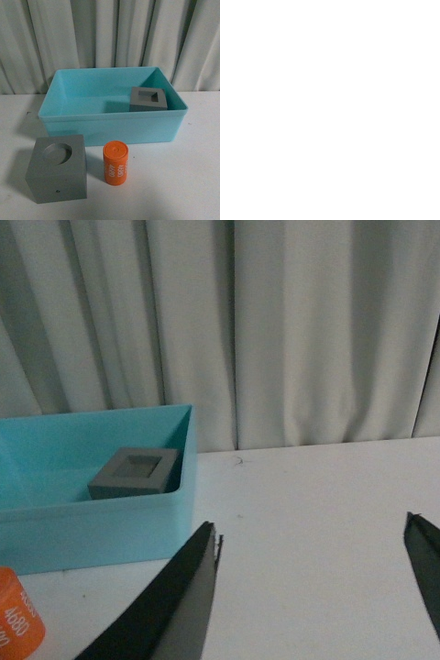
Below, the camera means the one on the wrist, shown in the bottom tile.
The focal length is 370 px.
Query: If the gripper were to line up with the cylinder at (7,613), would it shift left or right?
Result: left
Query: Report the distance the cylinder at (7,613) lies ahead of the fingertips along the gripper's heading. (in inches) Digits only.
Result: 4.7
